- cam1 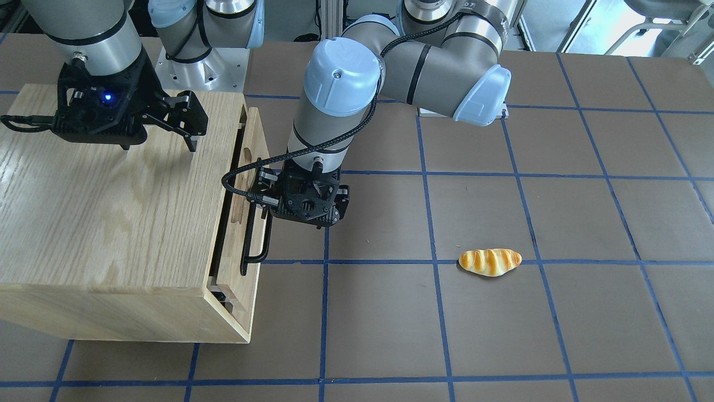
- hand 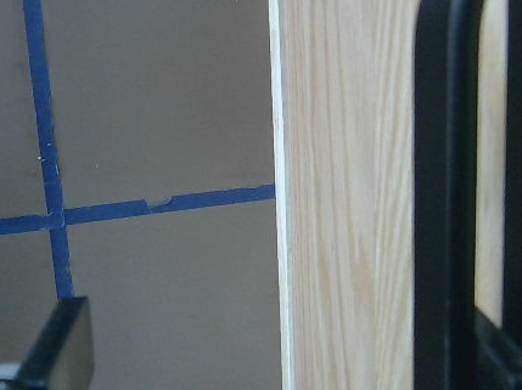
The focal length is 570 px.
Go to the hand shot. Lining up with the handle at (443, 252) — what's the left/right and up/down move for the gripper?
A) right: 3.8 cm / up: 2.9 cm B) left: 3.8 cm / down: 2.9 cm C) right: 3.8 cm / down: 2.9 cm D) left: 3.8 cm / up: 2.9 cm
A

